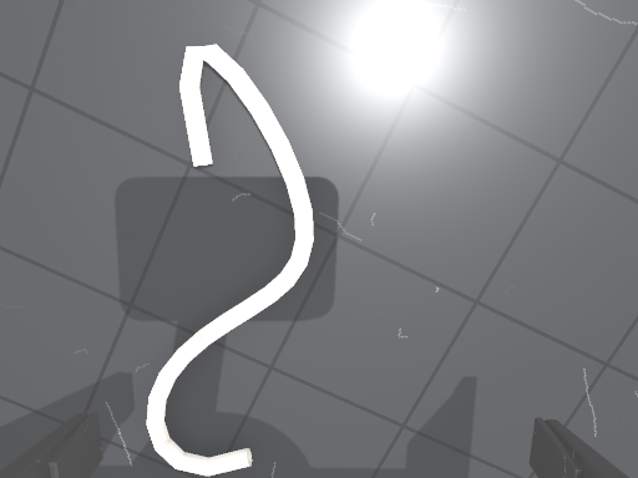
To line the gripper up with point (565, 329), it should move eight centimetres right and one centimetre up.
To line the gripper up with point (515, 224), it should move six centimetres right and five centimetres up.
To line the gripper up with point (617, 146), it should move nine centimetres right and seven centimetres up.
Depth-wise, along the approach, point (565, 329) lies in front of the fingers by four centimetres.
In the pointing direction, the distance still to close between the jaws and point (617, 146) is four centimetres.
The axial distance from the jaws to point (515, 224) is four centimetres.
